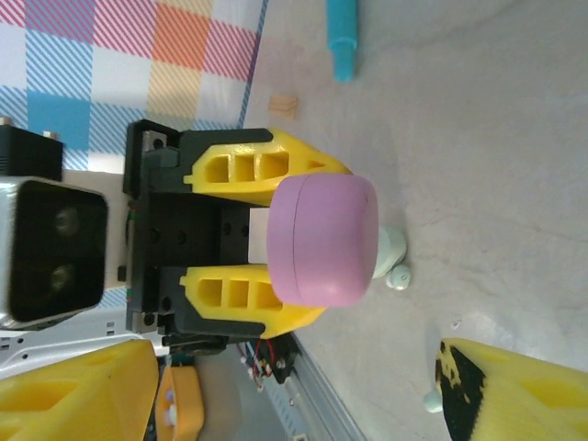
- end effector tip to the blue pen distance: 14.2 inches
